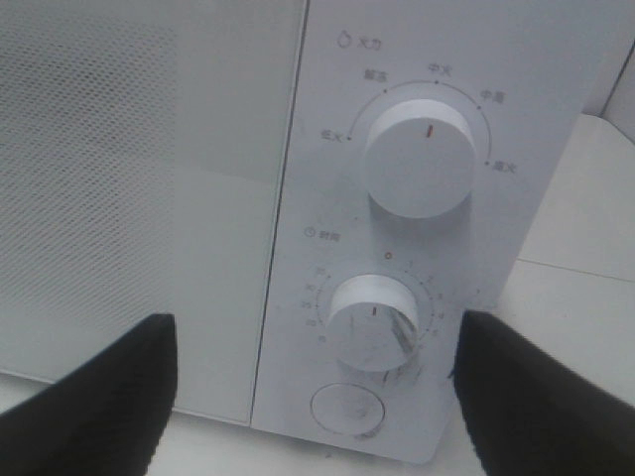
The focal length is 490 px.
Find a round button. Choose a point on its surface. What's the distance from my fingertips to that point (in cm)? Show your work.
Where the fingertips would meet: at (318, 348), depth ≈ 12.0 cm
Round button: at (346, 408), depth ≈ 24.2 cm
Forward = object depth - fingertip depth = 24.2 - 12.0 = 12.2 cm
Right of the fingertips ≈ 1.4 cm
Down from the fingertips ≈ 6.0 cm
Total distance = √(forward² + right² + down²) = √(12.2² + 1.4² + 6.0²) = 13.7 cm
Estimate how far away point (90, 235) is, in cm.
21.7
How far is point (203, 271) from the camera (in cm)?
21.6
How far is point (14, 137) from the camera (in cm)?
20.0
